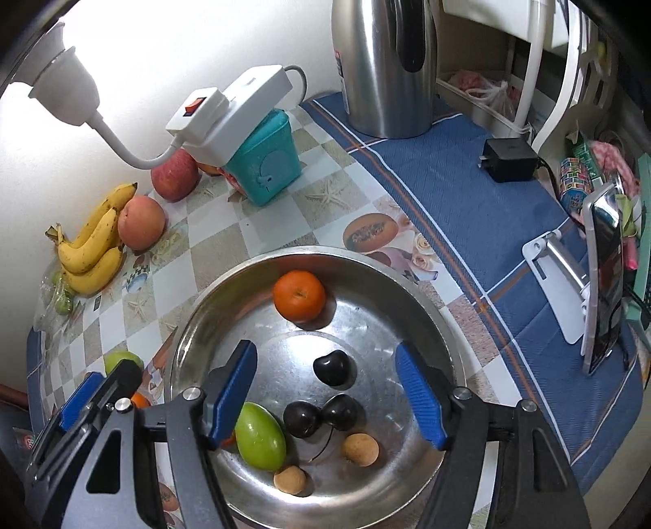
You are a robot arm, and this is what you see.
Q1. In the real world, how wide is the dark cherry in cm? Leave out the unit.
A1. 2.7

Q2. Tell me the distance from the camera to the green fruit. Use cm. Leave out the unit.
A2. 14.5

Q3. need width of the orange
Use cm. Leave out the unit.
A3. 4.0

